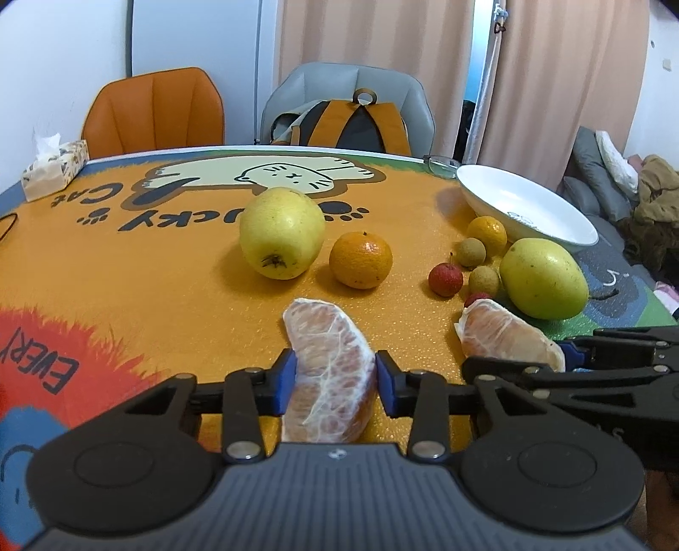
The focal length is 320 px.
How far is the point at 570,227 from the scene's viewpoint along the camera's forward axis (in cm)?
33.7

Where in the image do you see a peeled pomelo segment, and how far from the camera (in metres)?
[329, 364], 0.140 metres

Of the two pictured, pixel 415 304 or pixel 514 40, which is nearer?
pixel 415 304

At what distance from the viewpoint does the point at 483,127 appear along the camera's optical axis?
4.643ft

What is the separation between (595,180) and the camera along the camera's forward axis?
4.726 ft

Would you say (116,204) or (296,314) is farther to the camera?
(116,204)

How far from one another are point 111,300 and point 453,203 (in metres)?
0.383

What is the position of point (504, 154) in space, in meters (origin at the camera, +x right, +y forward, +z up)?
(0.957, 1.512, 0.736)

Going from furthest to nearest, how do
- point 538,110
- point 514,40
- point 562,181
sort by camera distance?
point 562,181
point 538,110
point 514,40

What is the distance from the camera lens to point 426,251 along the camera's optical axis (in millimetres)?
277

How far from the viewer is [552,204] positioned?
37.4 centimetres

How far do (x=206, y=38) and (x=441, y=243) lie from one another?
105.4cm

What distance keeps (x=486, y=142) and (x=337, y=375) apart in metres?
1.768

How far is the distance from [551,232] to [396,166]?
0.254 m

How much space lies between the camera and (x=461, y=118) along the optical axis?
1495 millimetres

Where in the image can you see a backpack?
[352,125]

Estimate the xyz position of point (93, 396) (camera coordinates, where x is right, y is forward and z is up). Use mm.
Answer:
(-138, 132, -65)

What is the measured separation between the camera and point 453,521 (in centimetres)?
3.9

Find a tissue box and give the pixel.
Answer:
(56,170)

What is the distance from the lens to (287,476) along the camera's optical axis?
0.052 metres
